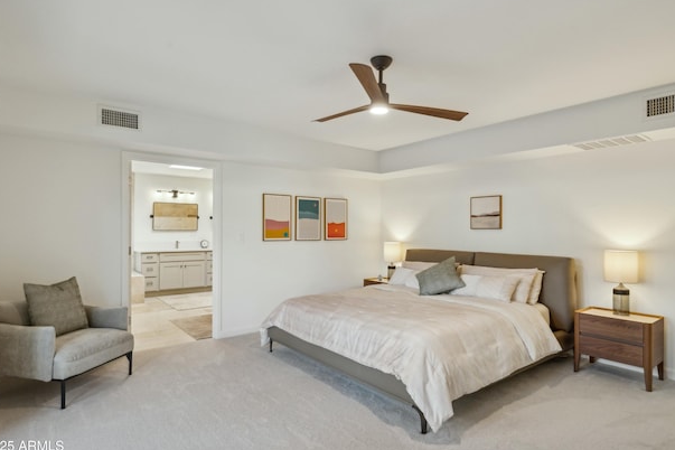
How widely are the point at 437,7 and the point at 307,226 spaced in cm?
398

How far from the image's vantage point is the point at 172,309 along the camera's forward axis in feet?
21.6

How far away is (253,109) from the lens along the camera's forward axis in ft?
13.4

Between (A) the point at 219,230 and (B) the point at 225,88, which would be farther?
(A) the point at 219,230

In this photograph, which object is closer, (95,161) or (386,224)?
(95,161)

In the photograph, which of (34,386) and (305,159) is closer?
(34,386)

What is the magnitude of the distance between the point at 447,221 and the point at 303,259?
2.17 meters

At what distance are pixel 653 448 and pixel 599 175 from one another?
266 cm

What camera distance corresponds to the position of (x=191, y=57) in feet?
9.43

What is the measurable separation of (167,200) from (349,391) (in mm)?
6507

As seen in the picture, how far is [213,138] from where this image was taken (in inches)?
177

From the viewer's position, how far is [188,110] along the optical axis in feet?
13.7

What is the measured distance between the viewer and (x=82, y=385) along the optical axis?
3400 mm

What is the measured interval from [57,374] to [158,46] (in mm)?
2533

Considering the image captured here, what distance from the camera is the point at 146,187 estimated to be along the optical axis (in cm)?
809

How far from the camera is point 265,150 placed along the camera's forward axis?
4883mm

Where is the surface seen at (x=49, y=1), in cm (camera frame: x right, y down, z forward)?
(-160, -124, 220)

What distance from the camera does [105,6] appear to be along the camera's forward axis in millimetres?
2228

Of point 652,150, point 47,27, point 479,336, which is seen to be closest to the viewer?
point 47,27

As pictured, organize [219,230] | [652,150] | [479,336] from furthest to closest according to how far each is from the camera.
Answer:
[219,230] → [652,150] → [479,336]

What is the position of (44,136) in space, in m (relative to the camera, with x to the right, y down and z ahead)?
(-2.86, -0.87, 3.85)

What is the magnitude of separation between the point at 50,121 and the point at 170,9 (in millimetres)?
2224

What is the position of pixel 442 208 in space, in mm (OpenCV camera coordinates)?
(1533, -234, 5671)
